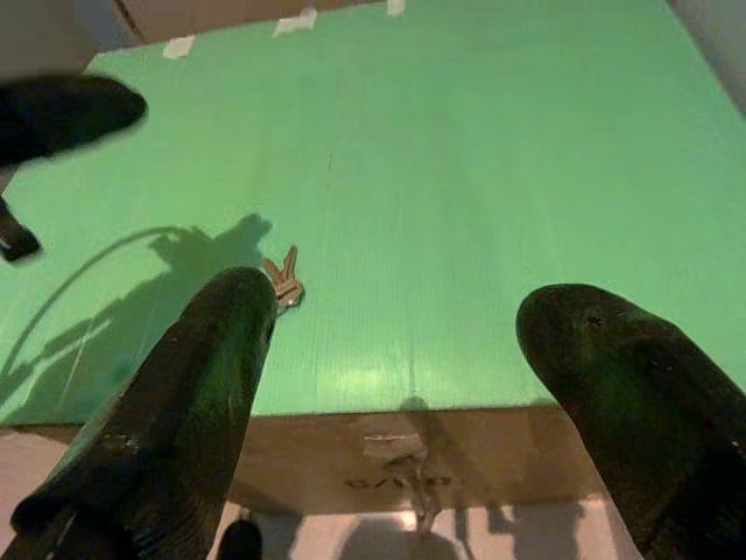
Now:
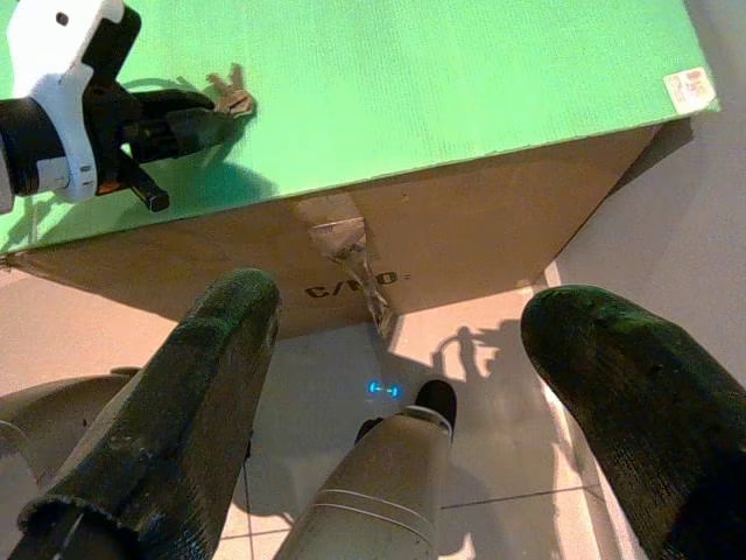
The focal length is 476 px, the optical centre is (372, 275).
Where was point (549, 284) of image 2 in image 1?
hidden
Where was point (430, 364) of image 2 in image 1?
out of view
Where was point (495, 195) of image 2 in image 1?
hidden
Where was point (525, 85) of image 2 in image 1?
hidden
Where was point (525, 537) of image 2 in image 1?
out of view
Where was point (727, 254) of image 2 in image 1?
out of view
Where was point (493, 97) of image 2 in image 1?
hidden
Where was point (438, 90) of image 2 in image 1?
hidden
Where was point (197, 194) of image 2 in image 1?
hidden
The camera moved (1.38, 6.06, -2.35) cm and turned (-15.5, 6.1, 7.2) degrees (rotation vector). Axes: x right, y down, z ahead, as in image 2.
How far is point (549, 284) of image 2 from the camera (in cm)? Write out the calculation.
Same point in image 1: hidden, so can't triangulate
Depth: about 66.0 cm
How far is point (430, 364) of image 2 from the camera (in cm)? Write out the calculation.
Same point in image 1: out of view, so can't triangulate
Depth: about 71.1 cm
